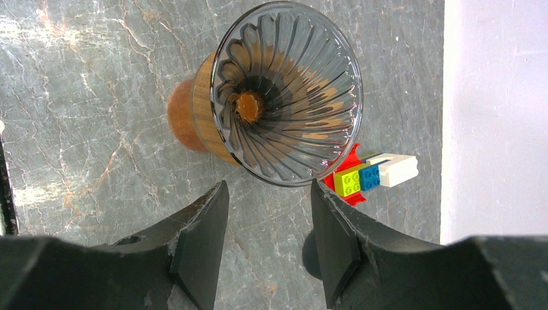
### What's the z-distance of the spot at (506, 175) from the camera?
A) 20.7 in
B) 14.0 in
A) 20.7 in

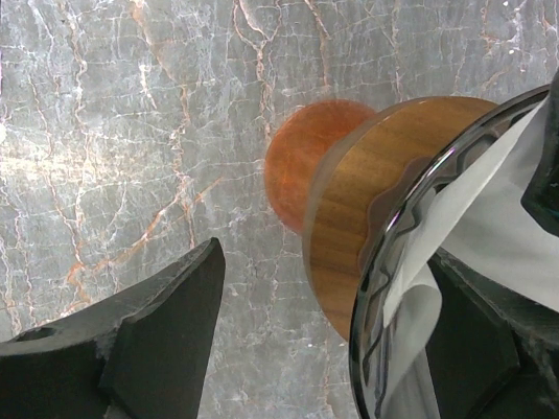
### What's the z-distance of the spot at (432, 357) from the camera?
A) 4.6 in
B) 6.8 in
A) 4.6 in

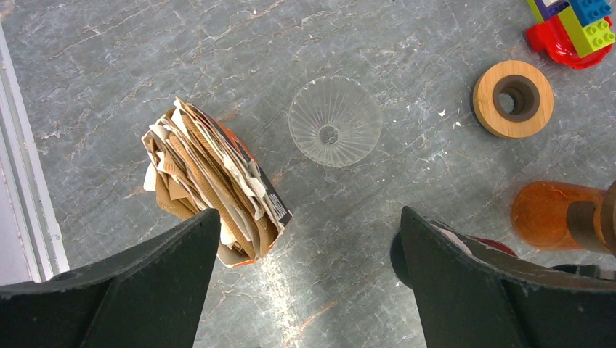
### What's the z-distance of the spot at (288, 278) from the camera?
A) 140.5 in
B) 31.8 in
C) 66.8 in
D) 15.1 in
D) 15.1 in

